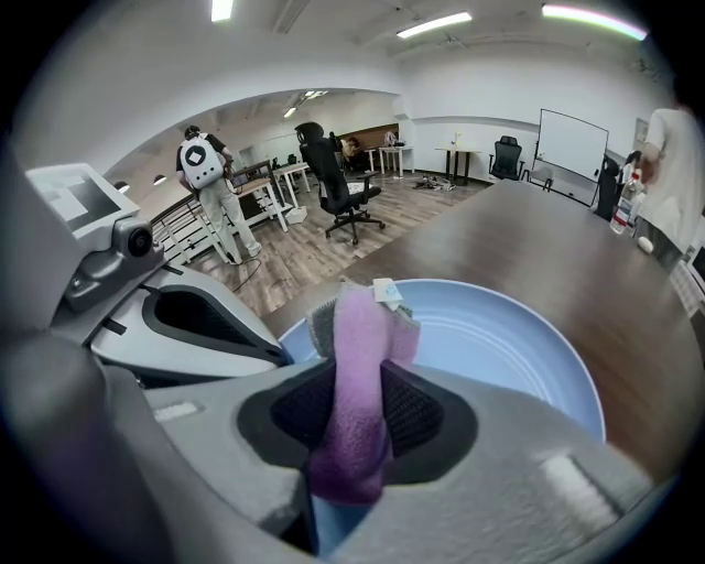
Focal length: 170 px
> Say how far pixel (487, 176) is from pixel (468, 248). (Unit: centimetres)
Looks like 457.3 centimetres.
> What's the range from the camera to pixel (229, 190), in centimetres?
Somewhere near 143.5 centimetres.
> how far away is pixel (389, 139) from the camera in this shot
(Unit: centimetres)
I'd estimate 370.4 centimetres.
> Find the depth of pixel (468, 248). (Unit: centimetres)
Somewhere near 22.0 centimetres.
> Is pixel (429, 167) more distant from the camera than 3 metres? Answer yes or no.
Yes
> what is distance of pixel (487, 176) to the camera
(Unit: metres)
The depth is 2.923 metres.
